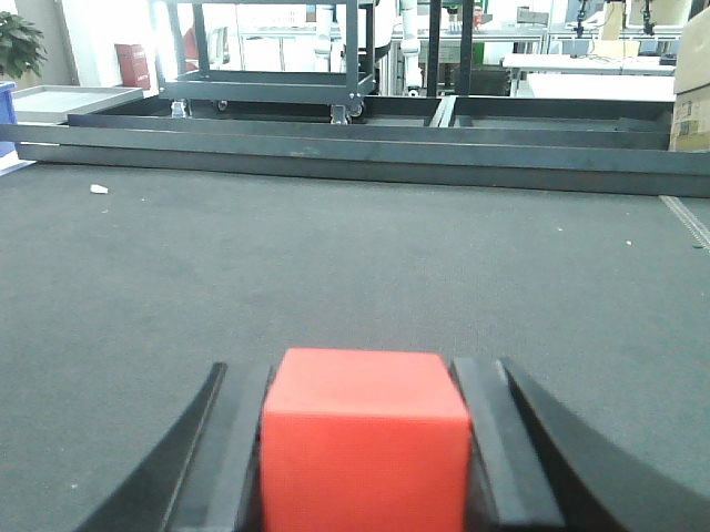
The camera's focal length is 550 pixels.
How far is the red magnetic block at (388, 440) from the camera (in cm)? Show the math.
Physical size: about 3.2 cm
Opposite edges: (262, 440), (469, 440)
Size in pixels = 469 - 262 = 207 px
Depth = focal length * physical size / size in pixels = 550 * 3.2 / 207 = 8.5 cm
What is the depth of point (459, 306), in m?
0.637
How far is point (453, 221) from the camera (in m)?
0.861
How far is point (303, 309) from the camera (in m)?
0.636
